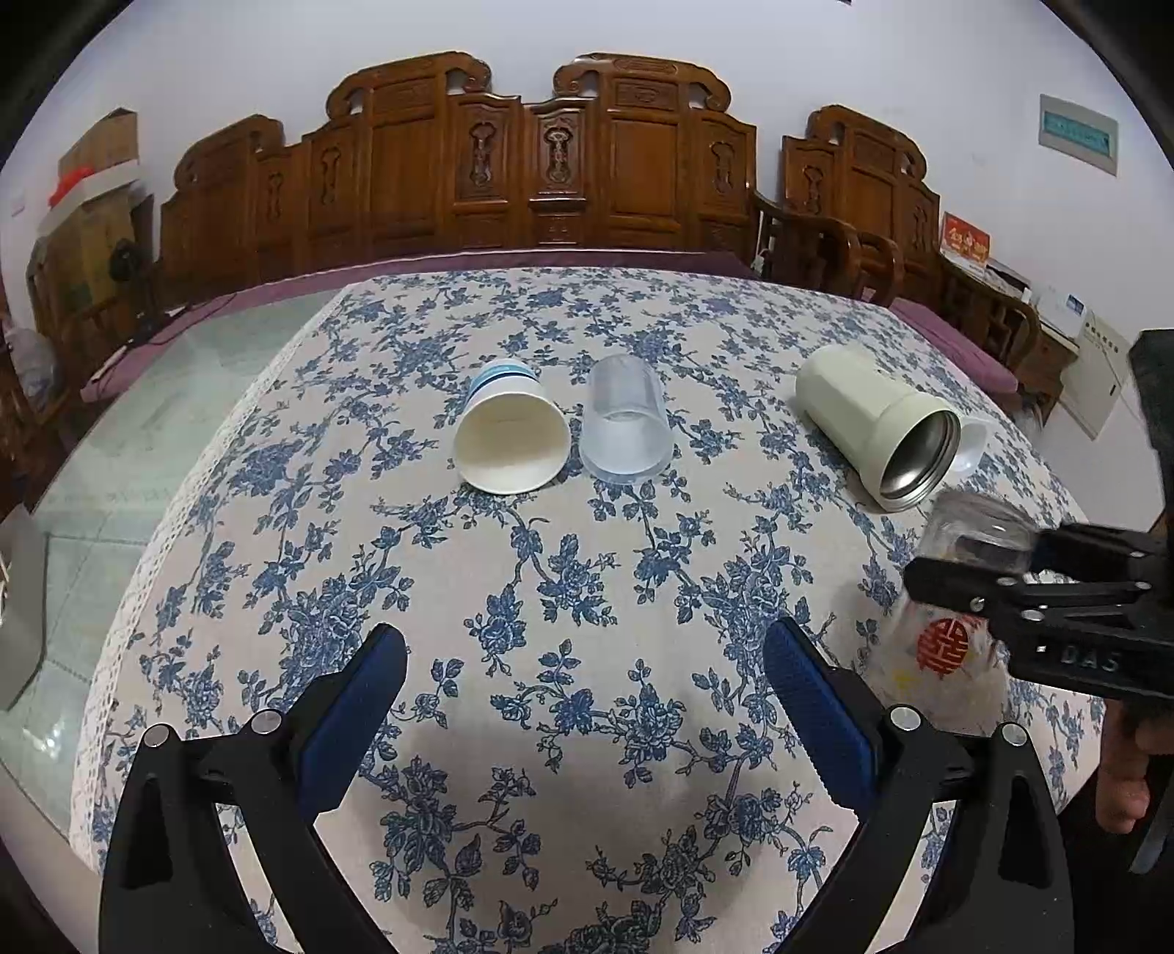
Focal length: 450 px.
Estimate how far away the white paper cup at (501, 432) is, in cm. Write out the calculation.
Physical size ≈ 6.9 cm
Edge pixels: (455, 464), (550, 400)
Size in the image = √((550 - 455)² + (464 - 400)²) = 115 px
Distance = focal length · physical size / size in the image = 450 · 6.9 / 115 = 27.0 cm
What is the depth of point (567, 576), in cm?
24.3
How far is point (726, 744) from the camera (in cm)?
17.7
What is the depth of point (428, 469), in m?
0.299
